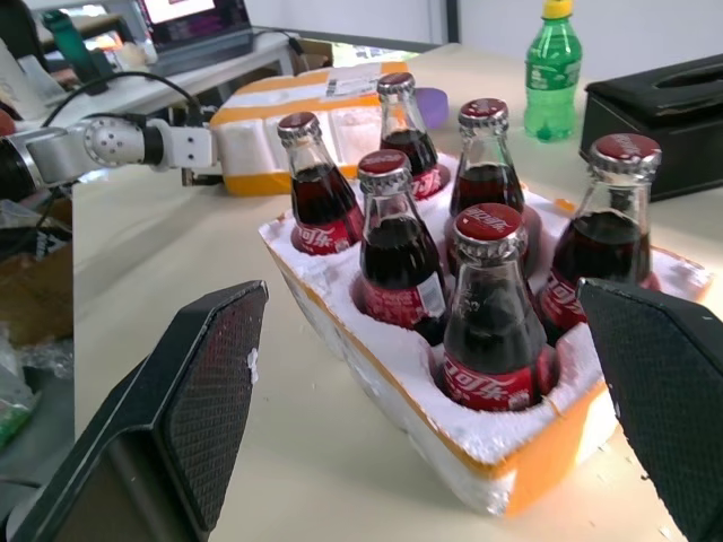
### From the camera, how far is the surface at [558, 358] (cm)? Digits only.
21.7

### From the camera, how far is the surface at [353, 271] (cm)? Digits only.
29.4

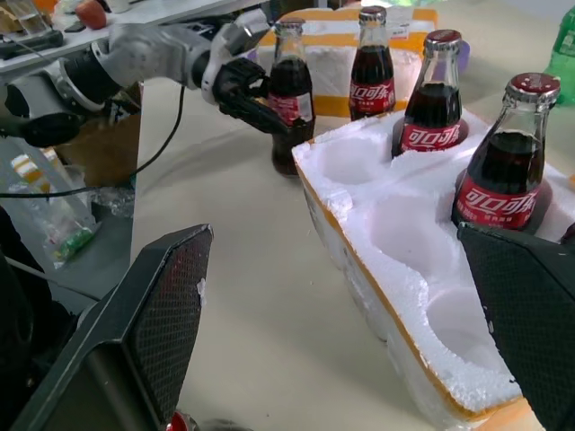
### From the camera, how far is the surface at [267, 165] (cm)? Digits only.
49.9

### From the camera, how far is the surface at [197, 74] (cm)? Digits only.
42.1

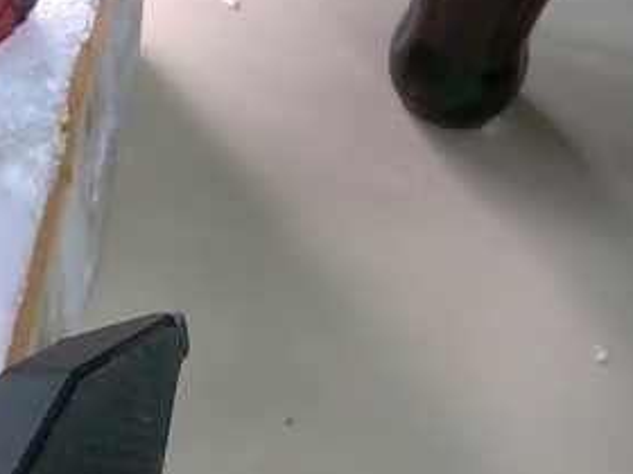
### From the camera, how far is the surface at [290, 217] (cm)? Digits only.
31.8

### From the camera, how far is the surface at [435, 190] (cm)? Digits only.
33.5

